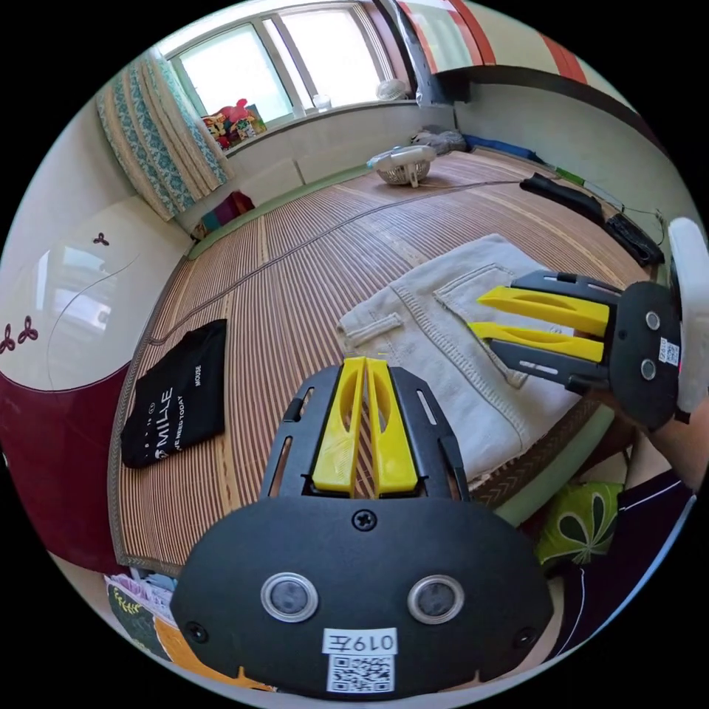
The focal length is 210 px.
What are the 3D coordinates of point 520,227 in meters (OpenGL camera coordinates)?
(0.534, 0.433, -0.479)

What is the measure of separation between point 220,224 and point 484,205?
2.05 metres

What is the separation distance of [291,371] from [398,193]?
3.193ft

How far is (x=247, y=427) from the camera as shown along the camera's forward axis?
1.222 ft

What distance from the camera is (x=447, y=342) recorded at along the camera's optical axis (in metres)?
0.29

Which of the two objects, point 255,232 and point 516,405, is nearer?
point 516,405

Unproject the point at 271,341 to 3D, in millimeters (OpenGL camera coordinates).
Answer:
(-211, 41, -474)

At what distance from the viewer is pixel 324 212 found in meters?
0.87

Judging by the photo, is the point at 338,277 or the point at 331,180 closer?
the point at 338,277

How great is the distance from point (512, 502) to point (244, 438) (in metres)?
0.49

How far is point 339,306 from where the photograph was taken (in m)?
0.47

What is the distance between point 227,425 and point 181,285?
121.9 centimetres

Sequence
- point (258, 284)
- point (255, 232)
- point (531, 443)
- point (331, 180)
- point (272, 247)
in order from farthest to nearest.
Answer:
1. point (331, 180)
2. point (255, 232)
3. point (272, 247)
4. point (258, 284)
5. point (531, 443)

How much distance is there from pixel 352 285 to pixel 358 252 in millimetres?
150

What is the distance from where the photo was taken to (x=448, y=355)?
278 mm

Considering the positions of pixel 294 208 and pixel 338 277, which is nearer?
pixel 338 277

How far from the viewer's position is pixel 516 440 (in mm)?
199

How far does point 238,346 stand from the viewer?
51.2 cm

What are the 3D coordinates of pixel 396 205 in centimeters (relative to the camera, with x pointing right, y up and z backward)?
(15.3, 62.9, -71.2)

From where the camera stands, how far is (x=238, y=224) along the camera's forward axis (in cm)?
126.5

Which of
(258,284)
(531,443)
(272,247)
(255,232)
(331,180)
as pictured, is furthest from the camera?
(331,180)

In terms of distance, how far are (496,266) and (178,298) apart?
1428 millimetres

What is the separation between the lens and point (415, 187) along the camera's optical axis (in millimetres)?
843
